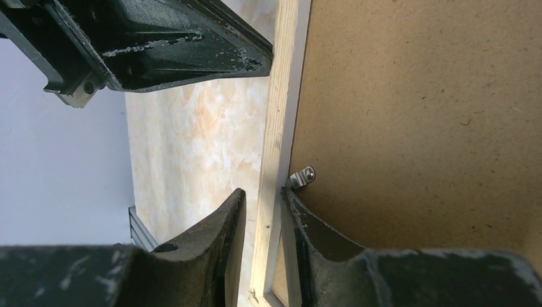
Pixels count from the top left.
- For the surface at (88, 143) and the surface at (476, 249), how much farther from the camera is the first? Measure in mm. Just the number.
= 469
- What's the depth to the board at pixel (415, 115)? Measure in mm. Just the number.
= 94
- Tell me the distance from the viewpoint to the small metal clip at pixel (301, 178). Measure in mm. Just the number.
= 141
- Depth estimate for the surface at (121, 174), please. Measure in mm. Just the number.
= 602
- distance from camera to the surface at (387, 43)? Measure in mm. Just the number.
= 99
